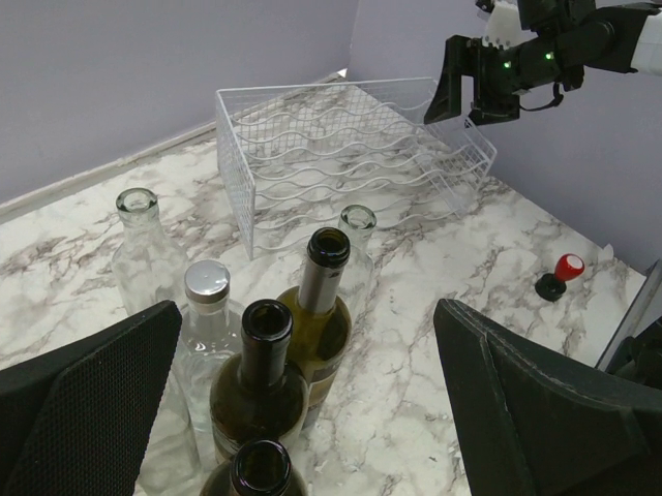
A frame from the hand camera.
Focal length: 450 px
If the gripper moved sideways into the silver cap located at (206, 279), which side of the gripper, right or left, would lead into the contact, as the camera sees it?
1: left
2: right
1
The silver cap located at (206, 279) sits toward which compass direction, west or east, if this photo was taken with the camera level and looking south?
1: east
2: west
1
